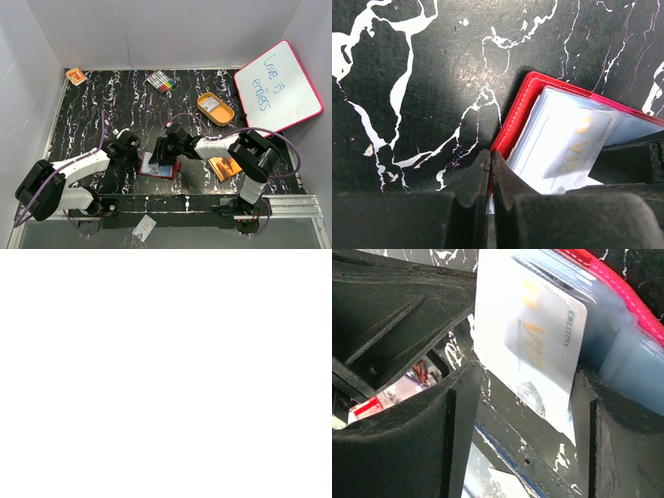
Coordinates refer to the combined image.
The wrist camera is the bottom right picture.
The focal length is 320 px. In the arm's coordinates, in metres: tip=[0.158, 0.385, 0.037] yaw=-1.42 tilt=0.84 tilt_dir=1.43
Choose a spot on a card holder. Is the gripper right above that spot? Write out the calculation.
Card holder: pixel (610, 279)
Where the gripper would land: (523, 367)
Error right in the picture: about 0.028 m
Error up in the picture: about 0.051 m
Picture right, in the arm's axes = (cos(yaw), sin(yaw)) = (cos(-1.42), sin(-1.42)) = (0.150, -0.989)
Picture up, in the arm's axes = (-sin(yaw), cos(yaw)) = (0.989, 0.150)
Move = error right * picture right + error up * picture up = 0.028 * (0.150, -0.989) + 0.051 * (0.989, 0.150) = (0.055, -0.020) m
Target = tip + move = (0.158, 0.385) + (0.055, -0.020) = (0.213, 0.365) m
Distance to move = sqrt(0.055^2 + (-0.020)^2) = 0.059 m
Lined up (within 0.02 m)? 0.059 >= 0.02, so no
